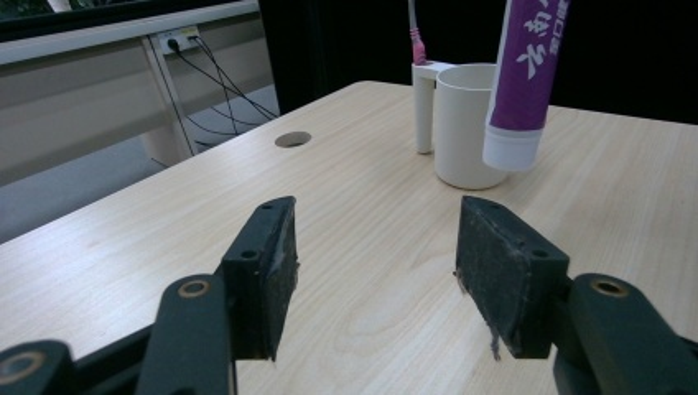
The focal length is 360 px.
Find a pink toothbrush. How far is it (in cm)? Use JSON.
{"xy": [415, 38], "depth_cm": 34.2}
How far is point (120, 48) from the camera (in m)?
1.310
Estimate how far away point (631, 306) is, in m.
0.060
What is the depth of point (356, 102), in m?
0.564
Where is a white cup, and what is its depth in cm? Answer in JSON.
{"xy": [465, 124], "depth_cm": 29.6}
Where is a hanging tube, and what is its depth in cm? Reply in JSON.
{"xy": [527, 66], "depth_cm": 16.7}
